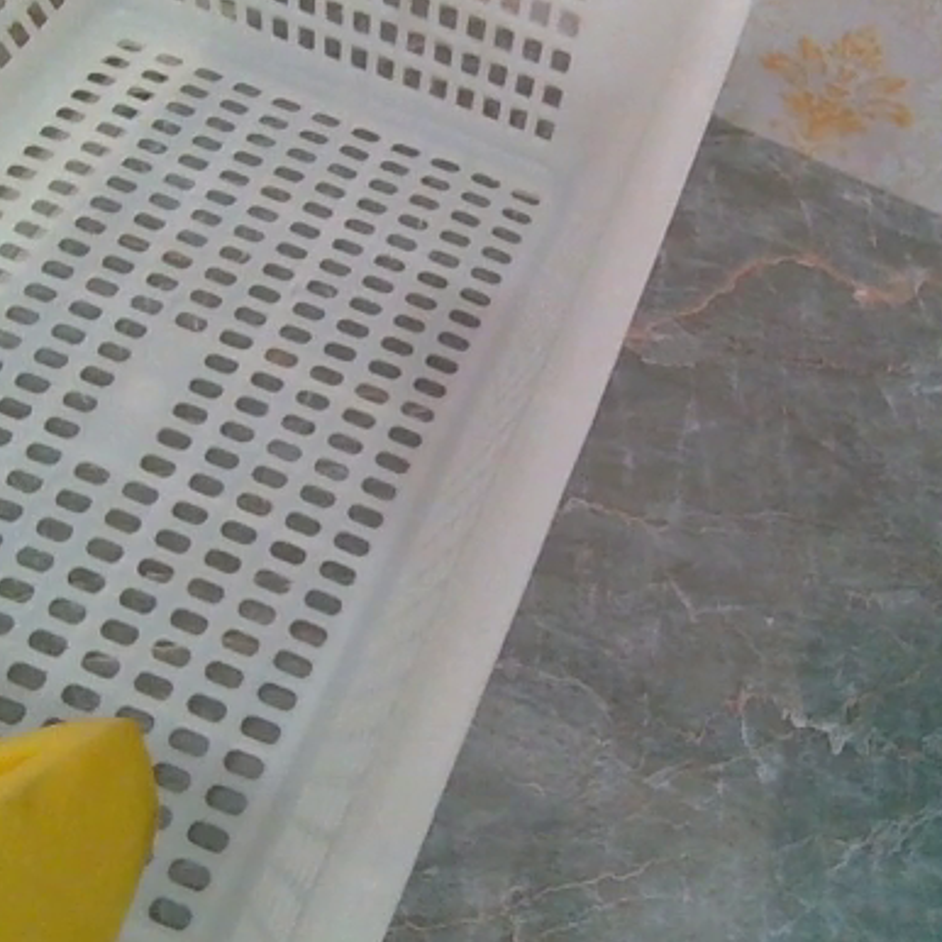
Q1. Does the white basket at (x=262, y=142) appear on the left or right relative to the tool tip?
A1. Left

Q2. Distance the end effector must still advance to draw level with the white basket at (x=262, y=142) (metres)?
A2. 0.285 metres

